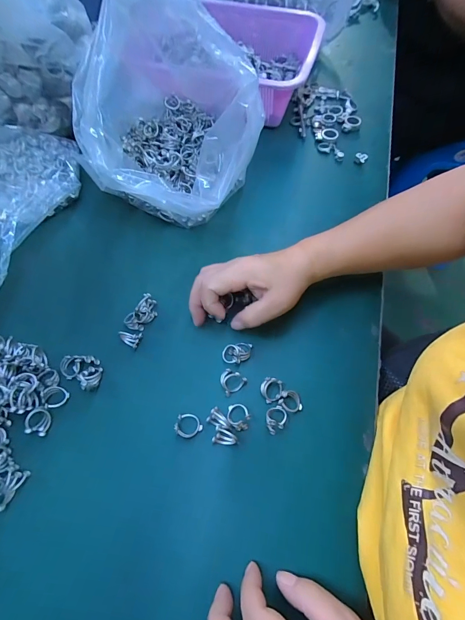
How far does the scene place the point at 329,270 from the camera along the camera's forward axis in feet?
1.050

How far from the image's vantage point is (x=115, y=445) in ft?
0.999

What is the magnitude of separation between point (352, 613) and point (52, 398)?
0.301m

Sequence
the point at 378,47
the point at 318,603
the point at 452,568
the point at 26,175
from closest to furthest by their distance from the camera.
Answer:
the point at 452,568 < the point at 318,603 < the point at 26,175 < the point at 378,47

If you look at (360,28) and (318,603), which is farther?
(360,28)

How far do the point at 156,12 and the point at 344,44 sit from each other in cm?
45.6

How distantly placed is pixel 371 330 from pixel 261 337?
120mm

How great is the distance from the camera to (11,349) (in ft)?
1.054

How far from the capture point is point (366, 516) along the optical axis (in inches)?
9.52

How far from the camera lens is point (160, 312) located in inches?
14.22

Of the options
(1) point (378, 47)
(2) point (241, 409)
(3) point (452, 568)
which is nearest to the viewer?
(3) point (452, 568)

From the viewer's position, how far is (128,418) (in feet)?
1.033

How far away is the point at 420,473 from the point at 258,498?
149 millimetres

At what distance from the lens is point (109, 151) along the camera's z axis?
0.320 metres

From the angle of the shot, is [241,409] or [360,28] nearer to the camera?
[241,409]

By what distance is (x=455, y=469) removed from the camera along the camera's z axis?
167mm

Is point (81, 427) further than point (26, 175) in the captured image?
No

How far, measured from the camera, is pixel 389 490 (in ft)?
0.659

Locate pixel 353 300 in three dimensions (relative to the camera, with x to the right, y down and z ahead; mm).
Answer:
(137, -11, 352)

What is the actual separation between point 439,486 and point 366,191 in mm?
389

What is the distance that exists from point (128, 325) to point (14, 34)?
0.341 metres

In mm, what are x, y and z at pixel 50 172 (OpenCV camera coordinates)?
(-241, -182, 424)

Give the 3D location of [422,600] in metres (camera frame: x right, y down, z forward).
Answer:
(0.091, 0.138, 0.145)
